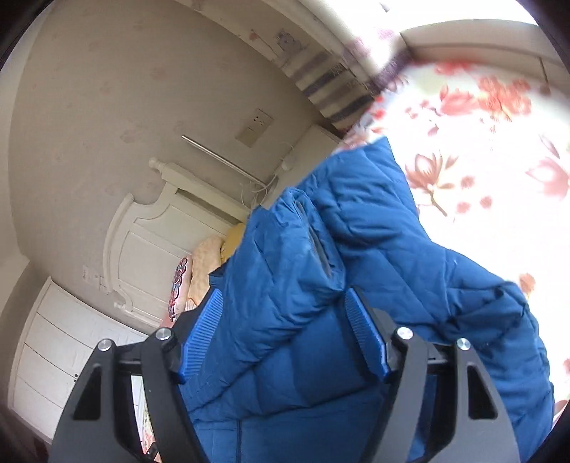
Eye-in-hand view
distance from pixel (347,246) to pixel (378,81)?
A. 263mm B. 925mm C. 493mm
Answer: A. 263mm
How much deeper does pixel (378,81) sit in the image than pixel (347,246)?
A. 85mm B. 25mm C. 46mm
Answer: A. 85mm
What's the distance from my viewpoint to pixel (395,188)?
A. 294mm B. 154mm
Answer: B. 154mm
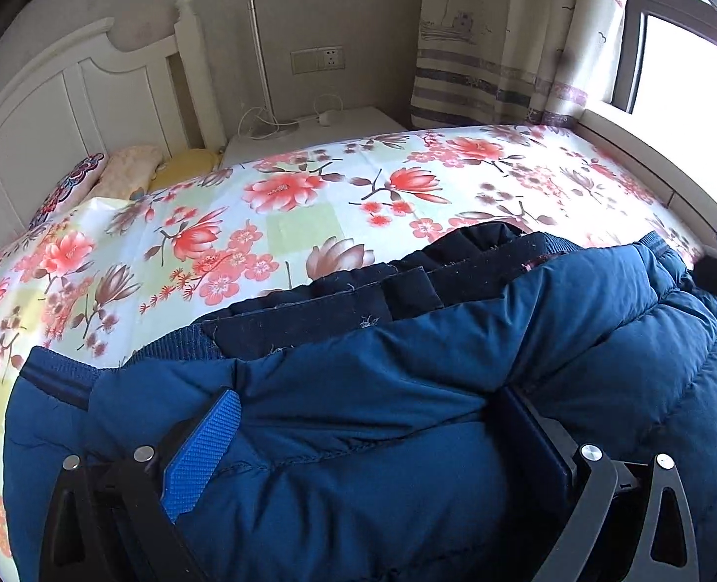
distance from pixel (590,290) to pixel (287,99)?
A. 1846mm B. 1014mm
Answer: B. 1014mm
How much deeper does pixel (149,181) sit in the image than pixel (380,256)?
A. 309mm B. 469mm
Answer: B. 469mm
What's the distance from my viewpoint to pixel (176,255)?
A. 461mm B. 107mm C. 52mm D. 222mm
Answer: D. 222mm
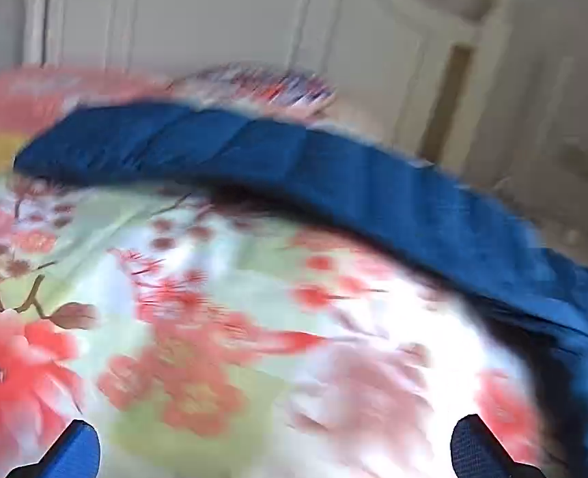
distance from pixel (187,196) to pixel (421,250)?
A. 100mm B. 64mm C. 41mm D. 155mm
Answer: D. 155mm
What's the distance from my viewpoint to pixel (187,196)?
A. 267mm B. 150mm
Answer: A. 267mm
